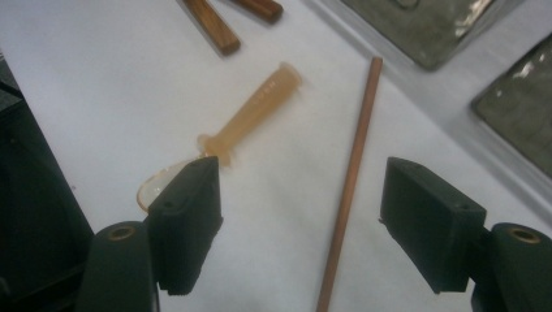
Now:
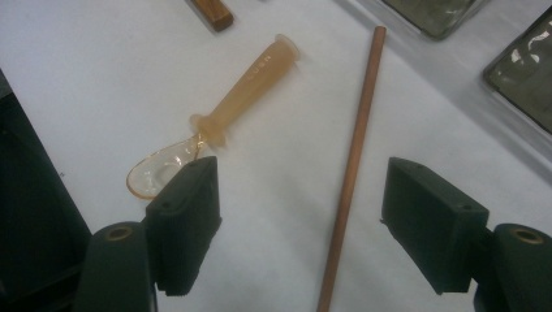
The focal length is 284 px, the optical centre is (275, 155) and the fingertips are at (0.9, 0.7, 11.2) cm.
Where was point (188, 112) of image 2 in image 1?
[195, 132]
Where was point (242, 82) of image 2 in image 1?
[248, 105]
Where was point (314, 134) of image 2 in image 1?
[314, 156]
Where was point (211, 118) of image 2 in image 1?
[217, 139]
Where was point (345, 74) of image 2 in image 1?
[344, 101]
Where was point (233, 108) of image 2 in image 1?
[239, 129]
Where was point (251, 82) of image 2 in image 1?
[256, 105]
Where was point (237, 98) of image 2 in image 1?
[243, 120]
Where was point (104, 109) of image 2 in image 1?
[116, 127]
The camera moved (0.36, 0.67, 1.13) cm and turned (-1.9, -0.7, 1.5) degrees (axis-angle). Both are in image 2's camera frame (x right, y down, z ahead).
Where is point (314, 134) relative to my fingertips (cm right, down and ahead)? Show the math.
In image 1: (314, 156)
Lens distortion: small
With the camera's turn undone = (314, 156) rotated by (1.9, 0.7, -1.5) degrees = (317, 146)
Shift in y = 146 - 134 = 12 px
Pixels from centre = 146 - 155 = -9 px
Depth = (focal length · move down - pixels from centre · move ahead) / shift = (284 · 0.67 - (-9) · 1.13) / 12 = (190.28 - (-10.17)) / 12 = 200.45 / 12 = 16.7 cm
Right of the camera = (x - centre x) · depth / focal length = (314 - 275) · 16.7 / 284 = 2.3 cm
Down from the camera = (y - centre y) · depth / focal length = (134 - 155) · 16.7 / 284 = -1.2 cm
From the fingertips = (right, down, depth) - fingertips = (2.3, -1.2, 16.7) - (0.9, 0.7, 11.2) = (1.4, -1.9, 5.5) cm
Between the fingers? no
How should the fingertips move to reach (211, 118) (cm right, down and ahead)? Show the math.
In image 1: (217, 139)
Lens distortion: small
With the camera's turn undone = (217, 139) rotated by (1.9, 0.7, -1.5) degrees = (220, 131)
Shift in y = 131 - 118 = 13 px
Pixels from centre = 131 - 155 = -24 px
Depth = (focal length · move down - pixels from centre · move ahead) / shift = (284 · 0.67 - (-24) · 1.13) / 13 = (190.28 - (-27.12)) / 13 = 217.4 / 13 = 16.7 cm
Right of the camera = (x - centre x) · depth / focal length = (211 - 275) · 16.7 / 284 = -3.8 cm
Down from the camera = (y - centre y) · depth / focal length = (118 - 155) · 16.7 / 284 = -2.2 cm
From the fingertips = (right, down, depth) - fingertips = (-3.8, -2.2, 16.7) - (0.9, 0.7, 11.2) = (-4.7, -2.9, 5.5) cm
Between the fingers? no
